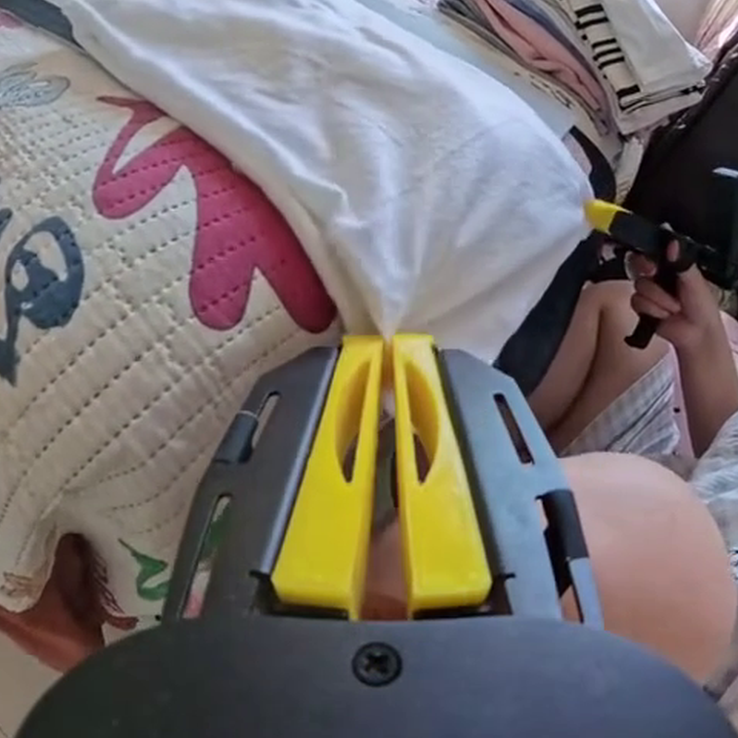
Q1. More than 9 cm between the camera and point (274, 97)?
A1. Yes

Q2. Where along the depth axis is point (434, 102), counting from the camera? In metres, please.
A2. The camera is 0.212 m from point (434, 102).

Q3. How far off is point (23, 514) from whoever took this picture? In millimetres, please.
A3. The depth is 128 mm.

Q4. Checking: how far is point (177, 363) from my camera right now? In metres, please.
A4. It's about 0.139 m away.

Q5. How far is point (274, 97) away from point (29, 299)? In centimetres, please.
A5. Straight line: 15.3 cm.

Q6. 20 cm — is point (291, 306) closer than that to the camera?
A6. Yes

